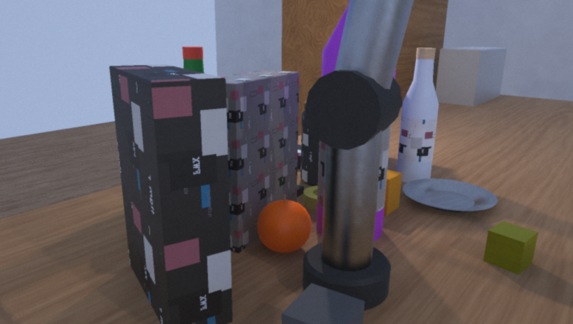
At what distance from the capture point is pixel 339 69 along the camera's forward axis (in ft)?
1.21

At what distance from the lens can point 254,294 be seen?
433mm

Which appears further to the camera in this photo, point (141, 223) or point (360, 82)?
point (141, 223)

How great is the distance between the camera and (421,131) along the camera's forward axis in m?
0.73

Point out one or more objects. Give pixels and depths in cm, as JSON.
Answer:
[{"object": "box", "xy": [176, 189], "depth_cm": 32.9}, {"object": "plate", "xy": [450, 194], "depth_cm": 69.5}, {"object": "block", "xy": [510, 247], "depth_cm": 47.4}, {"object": "bottle", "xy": [419, 121], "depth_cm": 72.4}]

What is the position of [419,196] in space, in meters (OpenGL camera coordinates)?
(0.211, -0.055, -0.676)

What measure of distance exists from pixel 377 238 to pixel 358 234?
163 millimetres

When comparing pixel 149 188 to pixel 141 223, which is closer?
pixel 149 188

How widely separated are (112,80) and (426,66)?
0.51m

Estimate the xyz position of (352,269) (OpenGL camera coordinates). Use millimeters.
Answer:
(63, -103, -410)

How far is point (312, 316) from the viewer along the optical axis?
324 millimetres

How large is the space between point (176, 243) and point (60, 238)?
28.6cm

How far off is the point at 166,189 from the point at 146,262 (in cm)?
11.6

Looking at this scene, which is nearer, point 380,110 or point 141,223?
point 380,110

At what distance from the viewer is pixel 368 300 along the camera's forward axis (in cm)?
40.2

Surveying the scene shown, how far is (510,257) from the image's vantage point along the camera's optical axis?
47.6cm

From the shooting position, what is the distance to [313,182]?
728 mm

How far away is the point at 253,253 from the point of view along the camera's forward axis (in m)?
0.51
